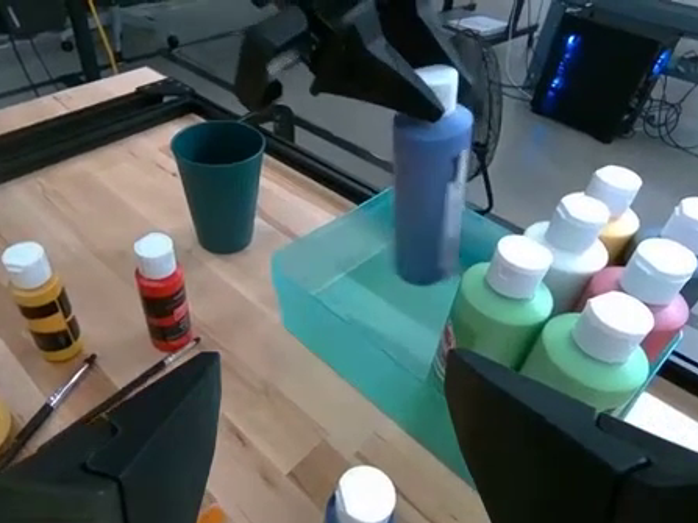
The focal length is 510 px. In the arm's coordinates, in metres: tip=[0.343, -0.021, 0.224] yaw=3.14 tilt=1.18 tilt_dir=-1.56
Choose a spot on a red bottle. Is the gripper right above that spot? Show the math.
Red bottle: at (156, 273)
Going straight down, the gripper lands: below the picture
Gap right in the picture ≈ -0.112 m
Gap up in the picture ≈ 0.196 m
Picture right, in the arm's axes = (cos(yaw), sin(yaw)) = (cos(3.14), sin(3.14)) = (-1.000, 0.002)
Picture up, in the arm's axes = (-sin(yaw), cos(yaw)) = (-0.002, -1.000)
Move = gap right * picture right + gap up * picture up = -0.112 * (-1.000, 0.002) + 0.196 * (-0.002, -1.000) = (0.112, -0.196) m
Target = tip + move = (0.343, -0.021) + (0.112, -0.196) = (0.455, -0.217) m
Length of the move = sqrt(0.112^2 + (-0.196)^2) = 0.226 m
Lined up (within 0.02 m)? 0.226 >= 0.02, so no
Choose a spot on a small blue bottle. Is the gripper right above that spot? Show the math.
Small blue bottle: at (431, 145)
Going straight down, the gripper lands: below the picture
Gap right in the picture ≈ 0.071 m
Gap up in the picture ≈ 0.213 m
Picture right, in the arm's axes = (cos(yaw), sin(yaw)) = (cos(3.14), sin(3.14)) = (-1.000, 0.002)
Picture up, in the arm's axes = (-sin(yaw), cos(yaw)) = (-0.002, -1.000)
Move = gap right * picture right + gap up * picture up = 0.071 * (-1.000, 0.002) + 0.213 * (-0.002, -1.000) = (-0.071, -0.213) m
Target = tip + move = (0.343, -0.021) + (-0.071, -0.213) = (0.272, -0.234) m
Length of the move = sqrt((-0.071)^2 + (-0.213)^2) = 0.225 m
Lined up (within 0.02 m)? 0.225 >= 0.02, so no
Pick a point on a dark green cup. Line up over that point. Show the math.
Dark green cup: at (219, 147)
Going straight down, the gripper lands: below the picture
Gap right in the picture ≈ -0.088 m
Gap up in the picture ≈ 0.373 m
Picture right, in the arm's axes = (cos(yaw), sin(yaw)) = (cos(3.14), sin(3.14)) = (-1.000, 0.002)
Picture up, in the arm's axes = (-sin(yaw), cos(yaw)) = (-0.002, -1.000)
Move = gap right * picture right + gap up * picture up = -0.088 * (-1.000, 0.002) + 0.373 * (-0.002, -1.000) = (0.087, -0.373) m
Target = tip + move = (0.343, -0.021) + (0.087, -0.373) = (0.430, -0.394) m
Length of the move = sqrt(0.087^2 + (-0.373)^2) = 0.383 m
Lined up before the move (within 0.02 m)? 0.383 >= 0.02, so no
